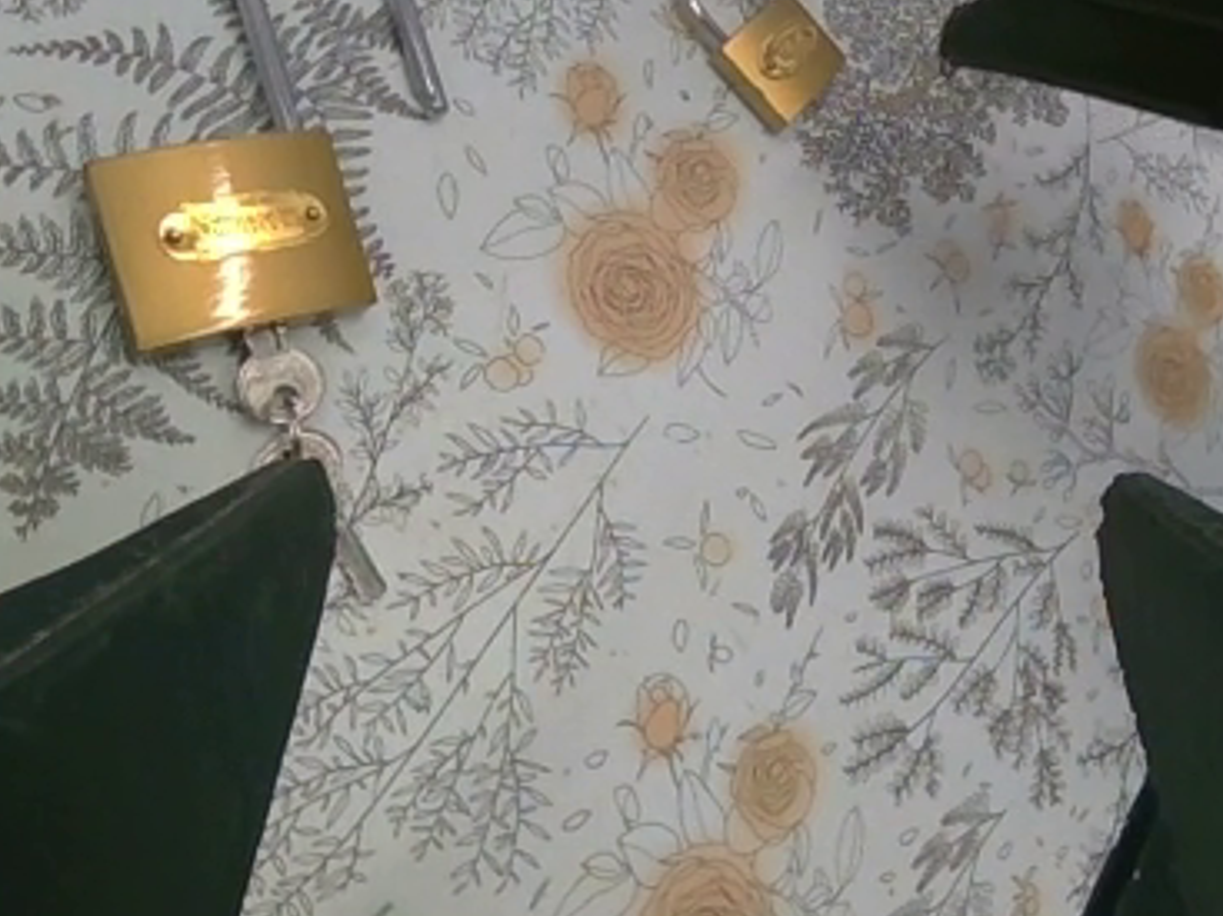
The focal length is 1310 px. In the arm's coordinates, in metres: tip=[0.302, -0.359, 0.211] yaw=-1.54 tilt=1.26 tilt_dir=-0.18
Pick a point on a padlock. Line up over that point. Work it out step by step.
Padlock: at (784, 58)
Spot straight below the gripper: (291, 633)
Gap right in the image ≈ 0.125 m
Gap up in the image ≈ 0.177 m
Image right, in the arm's axes = (cos(yaw), sin(yaw)) = (cos(-1.54), sin(-1.54)) = (0.031, -1.000)
Image up, in the arm's axes = (-sin(yaw), cos(yaw)) = (1.000, 0.031)
Move = gap right × image right + gap up × image up = 0.125 × (0.031, -1.000) + 0.177 × (1.000, 0.031) = (0.181, -0.120) m
Goal = tip + move = (0.302, -0.359) + (0.181, -0.120) = (0.483, -0.479) m
Length of the move = √(0.181² + (-0.120)²) = 0.217 m
Lined up before moving (within 0.02 m)? 0.217 ≥ 0.02, so no
